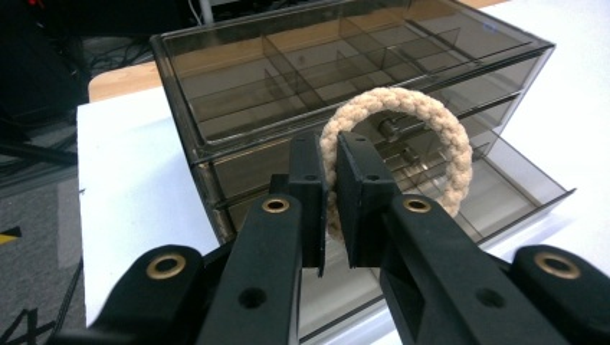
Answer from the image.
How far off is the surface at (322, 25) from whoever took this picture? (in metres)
It's roughly 0.259 metres from the lens.
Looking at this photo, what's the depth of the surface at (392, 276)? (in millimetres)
Its depth is about 80 millimetres.
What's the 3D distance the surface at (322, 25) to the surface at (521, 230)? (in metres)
About 0.224 metres, straight-line.
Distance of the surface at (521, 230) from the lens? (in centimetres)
The surface at (521, 230) sits about 23.3 centimetres away.
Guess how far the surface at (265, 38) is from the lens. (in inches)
I'd estimate 9.4 inches.
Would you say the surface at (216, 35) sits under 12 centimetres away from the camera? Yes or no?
No.
